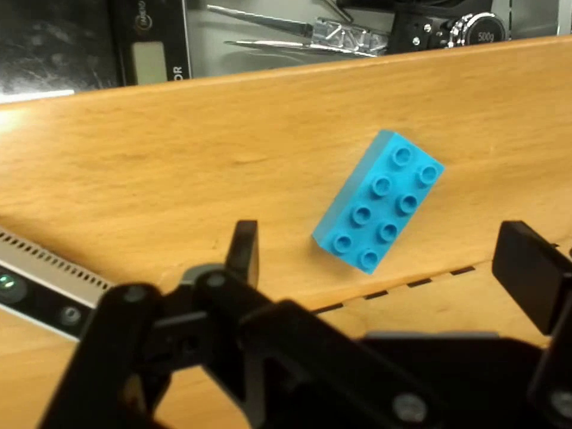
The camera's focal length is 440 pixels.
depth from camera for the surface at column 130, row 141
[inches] 9.2
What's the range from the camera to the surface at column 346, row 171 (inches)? 10.0
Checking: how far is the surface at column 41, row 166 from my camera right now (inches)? 9.0
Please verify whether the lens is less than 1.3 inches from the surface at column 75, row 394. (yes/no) No
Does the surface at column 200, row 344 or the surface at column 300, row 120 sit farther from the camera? surface at column 300, row 120
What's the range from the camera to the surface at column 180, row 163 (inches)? 9.4
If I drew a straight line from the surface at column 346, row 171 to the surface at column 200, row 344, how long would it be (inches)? 6.3
